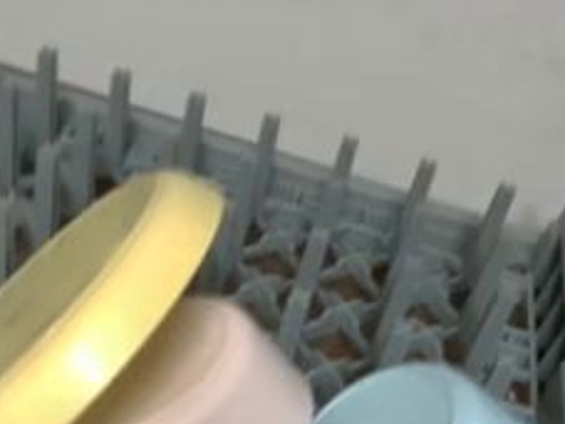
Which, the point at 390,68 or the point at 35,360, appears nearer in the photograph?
the point at 35,360

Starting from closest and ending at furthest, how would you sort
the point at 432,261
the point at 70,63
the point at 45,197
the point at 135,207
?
the point at 135,207 → the point at 45,197 → the point at 432,261 → the point at 70,63

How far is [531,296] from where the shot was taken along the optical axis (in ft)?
1.817

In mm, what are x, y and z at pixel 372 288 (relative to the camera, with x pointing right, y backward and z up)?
(59, -532, -50)

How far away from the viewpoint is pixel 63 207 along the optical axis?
53.8 cm

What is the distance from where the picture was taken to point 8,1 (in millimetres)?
664

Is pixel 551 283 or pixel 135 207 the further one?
pixel 551 283

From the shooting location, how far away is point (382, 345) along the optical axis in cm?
48.7

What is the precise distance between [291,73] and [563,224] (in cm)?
23.5

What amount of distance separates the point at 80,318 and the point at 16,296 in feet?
0.370

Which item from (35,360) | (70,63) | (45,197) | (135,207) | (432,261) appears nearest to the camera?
(35,360)

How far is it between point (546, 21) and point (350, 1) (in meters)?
0.140

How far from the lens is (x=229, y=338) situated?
12.96 inches

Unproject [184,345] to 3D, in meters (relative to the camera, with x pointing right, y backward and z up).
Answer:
(-0.039, -0.325, -0.053)

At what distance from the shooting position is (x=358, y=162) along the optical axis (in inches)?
25.95

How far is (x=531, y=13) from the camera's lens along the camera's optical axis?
22.15 inches

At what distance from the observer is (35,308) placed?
0.327m

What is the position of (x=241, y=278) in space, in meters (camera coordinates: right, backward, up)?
(-0.026, -0.514, -0.042)

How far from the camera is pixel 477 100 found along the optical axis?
0.607 metres

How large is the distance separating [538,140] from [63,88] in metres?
0.368

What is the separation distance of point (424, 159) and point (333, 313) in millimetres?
196

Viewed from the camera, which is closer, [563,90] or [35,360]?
[35,360]

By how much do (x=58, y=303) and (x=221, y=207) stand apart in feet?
0.237
